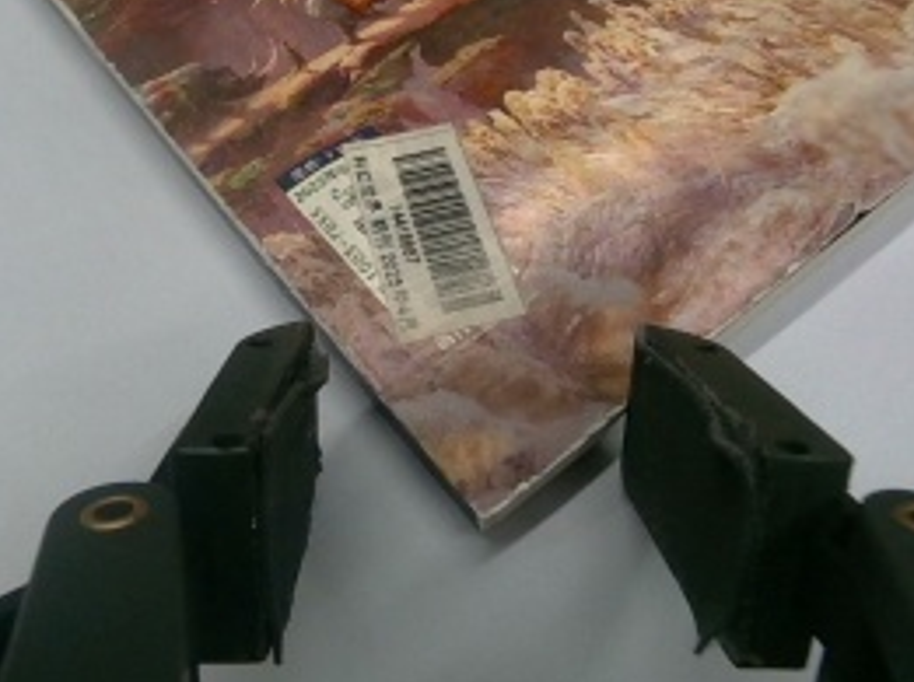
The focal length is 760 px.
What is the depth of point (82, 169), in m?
0.14
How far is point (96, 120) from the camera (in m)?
0.14
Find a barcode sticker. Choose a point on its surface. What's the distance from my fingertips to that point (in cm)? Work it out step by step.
Where the fingertips would meet: pixel (468, 383), depth ≈ 11.2 cm
Barcode sticker: pixel (439, 253), depth ≈ 11.9 cm
Ahead = object depth - fingertip depth = 11.9 - 11.2 = 0.7 cm
Right of the fingertips ≈ -0.4 cm
Down from the fingertips ≈ -2.0 cm
Total distance = sqrt(ahead^2 + right^2 + down^2) = sqrt(0.7^2 + (-0.4)^2 + (-2.0)^2) = 2.2 cm
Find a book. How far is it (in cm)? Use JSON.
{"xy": [537, 127], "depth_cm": 13.1}
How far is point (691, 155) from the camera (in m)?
0.13
